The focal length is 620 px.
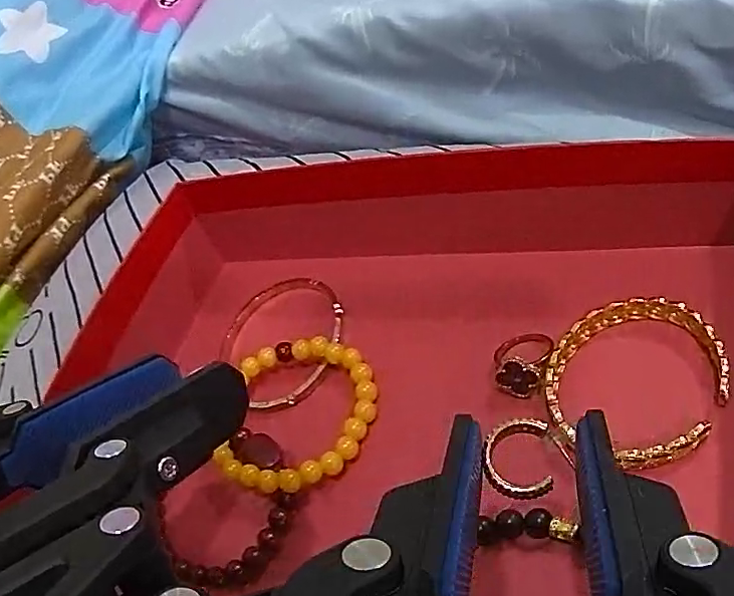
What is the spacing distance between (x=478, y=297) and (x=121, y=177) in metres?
0.33

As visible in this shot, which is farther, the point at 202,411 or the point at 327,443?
the point at 327,443

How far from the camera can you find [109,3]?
477 millimetres

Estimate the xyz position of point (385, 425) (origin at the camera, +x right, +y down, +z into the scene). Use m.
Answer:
(0.005, 0.042, 0.201)

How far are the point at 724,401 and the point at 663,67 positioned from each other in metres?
0.21

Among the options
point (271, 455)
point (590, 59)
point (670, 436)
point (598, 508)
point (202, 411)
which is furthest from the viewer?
point (590, 59)

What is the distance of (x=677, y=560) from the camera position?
0.07 metres

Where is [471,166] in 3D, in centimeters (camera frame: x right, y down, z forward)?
(3.5, -4.5, 20.6)

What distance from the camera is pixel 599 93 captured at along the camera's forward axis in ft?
1.04

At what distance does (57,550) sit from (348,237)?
18.7 centimetres

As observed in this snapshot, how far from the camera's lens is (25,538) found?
80mm

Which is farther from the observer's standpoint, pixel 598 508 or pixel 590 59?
pixel 590 59

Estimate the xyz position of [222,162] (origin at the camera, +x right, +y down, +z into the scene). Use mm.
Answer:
(-90, -80, 365)

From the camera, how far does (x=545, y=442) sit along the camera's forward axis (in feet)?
0.57

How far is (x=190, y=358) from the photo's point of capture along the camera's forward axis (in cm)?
25.7

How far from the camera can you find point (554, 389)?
181 millimetres

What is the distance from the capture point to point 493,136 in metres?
0.36

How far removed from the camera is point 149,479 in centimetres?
11.2

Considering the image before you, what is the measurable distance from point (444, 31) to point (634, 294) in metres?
0.21

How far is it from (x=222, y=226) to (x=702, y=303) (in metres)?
0.20

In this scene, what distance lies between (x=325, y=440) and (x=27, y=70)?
396mm

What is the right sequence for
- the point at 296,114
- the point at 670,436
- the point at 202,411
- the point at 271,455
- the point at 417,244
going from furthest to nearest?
the point at 296,114 → the point at 417,244 → the point at 271,455 → the point at 670,436 → the point at 202,411

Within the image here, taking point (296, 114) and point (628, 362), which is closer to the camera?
point (628, 362)
